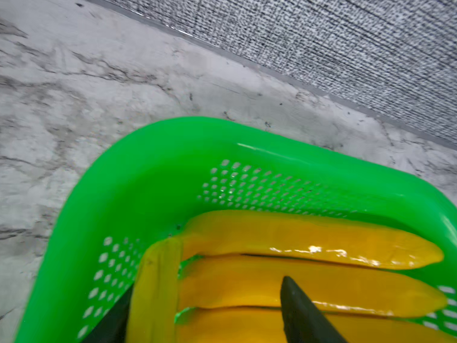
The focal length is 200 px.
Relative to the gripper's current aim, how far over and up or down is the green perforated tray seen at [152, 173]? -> 3.4 cm left and 4.2 cm up.
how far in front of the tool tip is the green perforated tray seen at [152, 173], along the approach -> 3.3 cm.
